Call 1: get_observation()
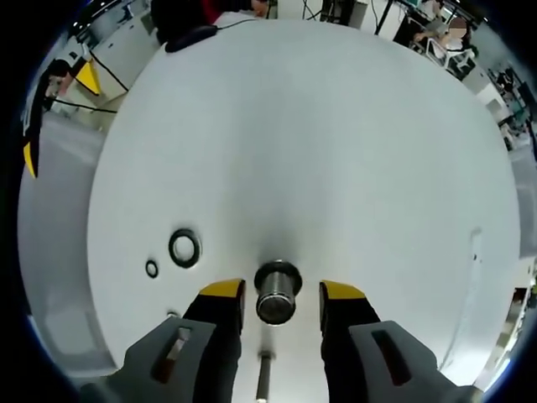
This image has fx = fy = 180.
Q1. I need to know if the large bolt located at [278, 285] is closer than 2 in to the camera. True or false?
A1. false

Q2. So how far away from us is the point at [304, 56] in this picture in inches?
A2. It's roughly 7 in from the lens.

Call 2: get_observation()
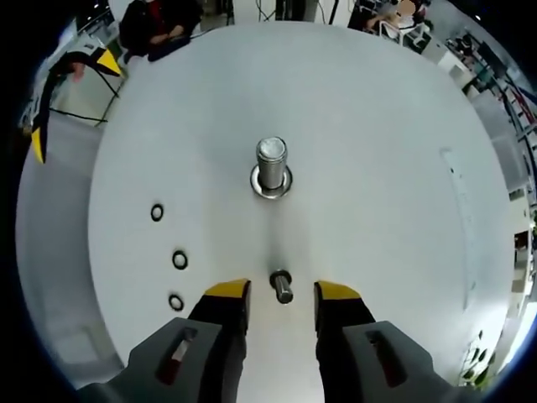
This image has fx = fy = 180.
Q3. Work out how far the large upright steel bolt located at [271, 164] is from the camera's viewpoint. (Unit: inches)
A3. Somewhere near 4 in.

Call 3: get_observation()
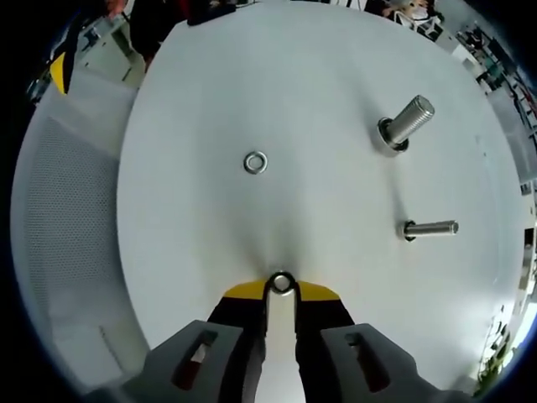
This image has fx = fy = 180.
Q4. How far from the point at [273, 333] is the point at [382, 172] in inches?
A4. The distance is about 6 in.

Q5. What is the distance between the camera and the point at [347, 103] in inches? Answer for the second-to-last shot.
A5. Depth: 8 in.

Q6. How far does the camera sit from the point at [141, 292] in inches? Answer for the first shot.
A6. 5 in or so.

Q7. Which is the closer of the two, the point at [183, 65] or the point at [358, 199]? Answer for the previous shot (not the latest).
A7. The point at [358, 199] is nearer.

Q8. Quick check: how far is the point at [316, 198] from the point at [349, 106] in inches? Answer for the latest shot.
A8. Looks like 4 in.

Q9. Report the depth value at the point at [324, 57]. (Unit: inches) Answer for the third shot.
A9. Looks like 6 in.

